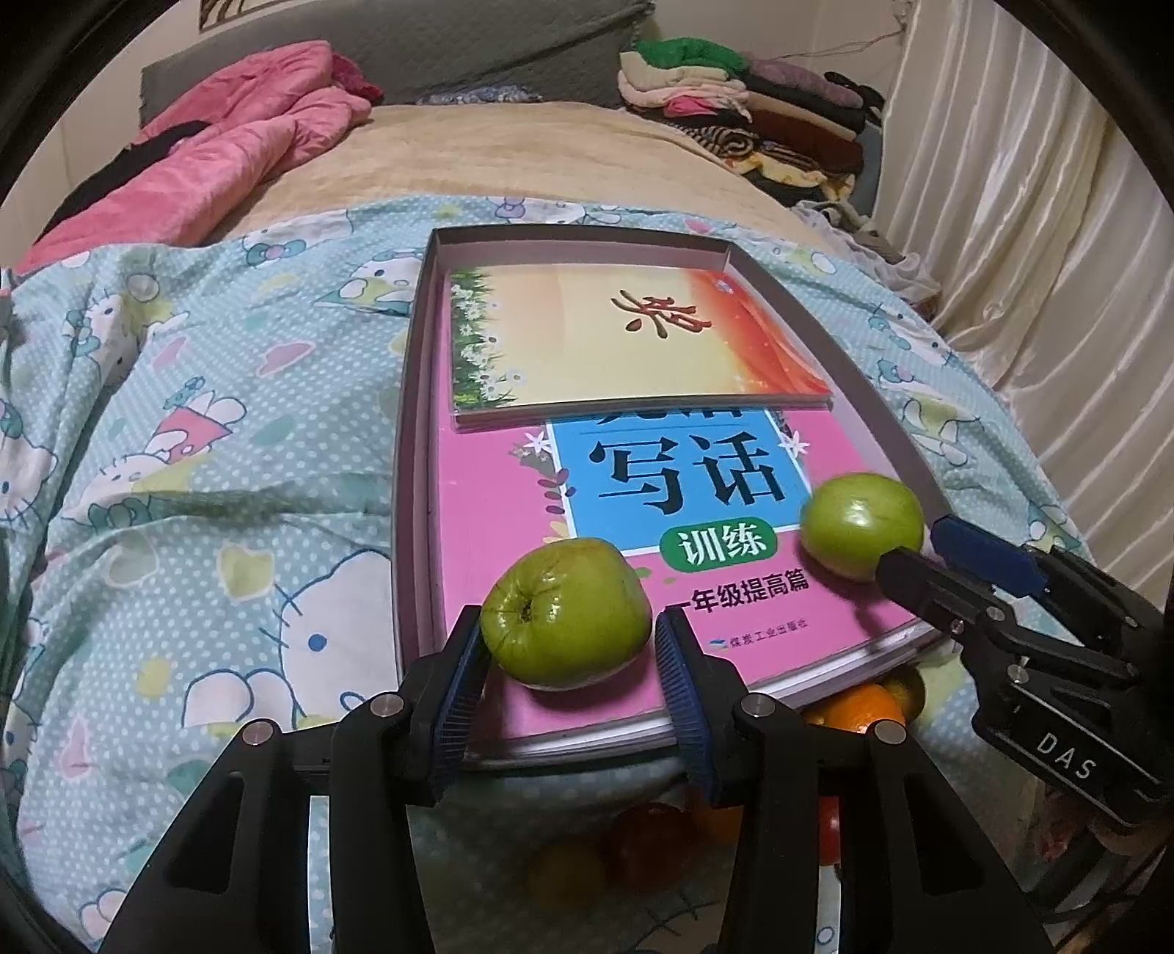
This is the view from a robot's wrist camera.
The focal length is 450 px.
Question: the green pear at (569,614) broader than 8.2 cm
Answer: Nope

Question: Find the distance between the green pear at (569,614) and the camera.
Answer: 9.6 cm

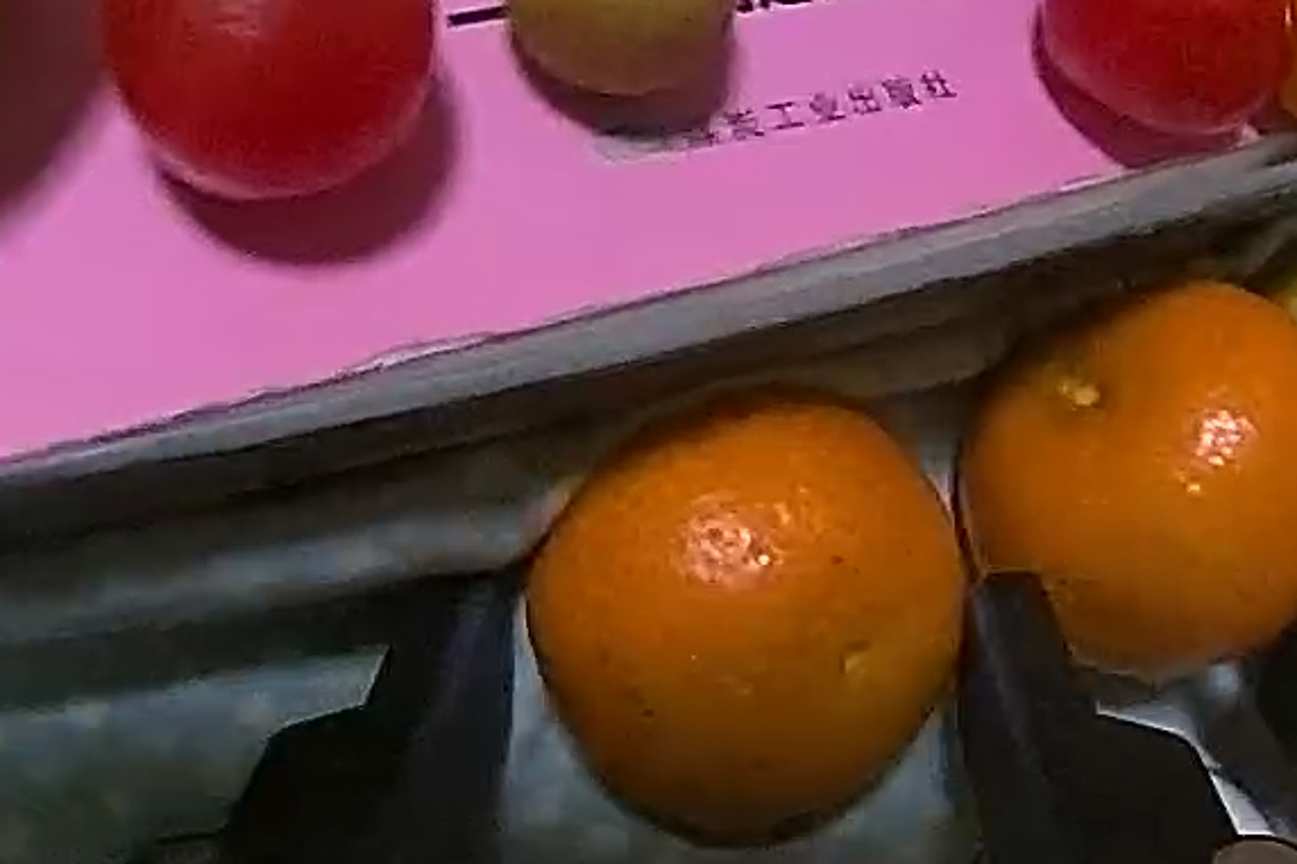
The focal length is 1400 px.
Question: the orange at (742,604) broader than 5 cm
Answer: Nope

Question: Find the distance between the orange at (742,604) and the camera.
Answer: 10.3 cm

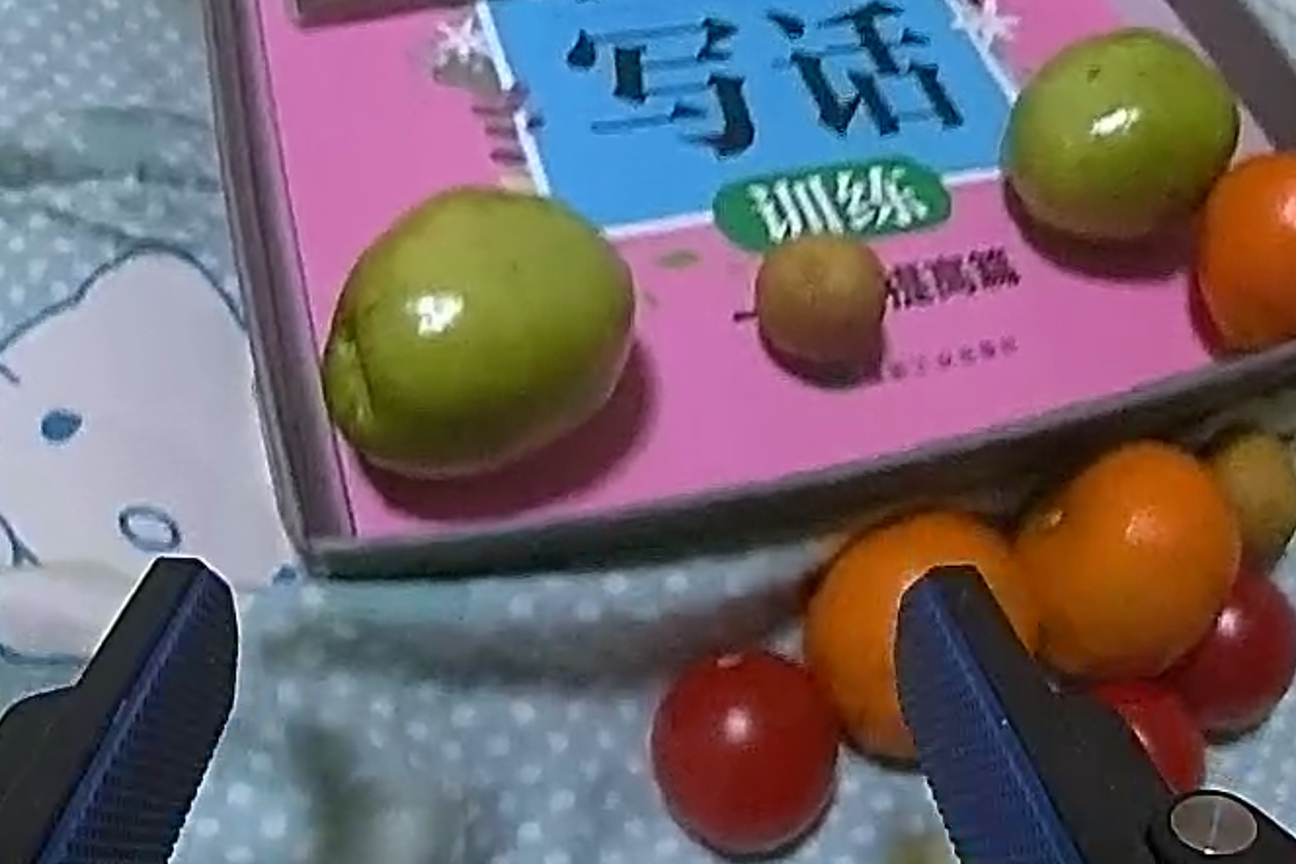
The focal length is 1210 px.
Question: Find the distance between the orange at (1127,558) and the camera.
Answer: 17.5 cm

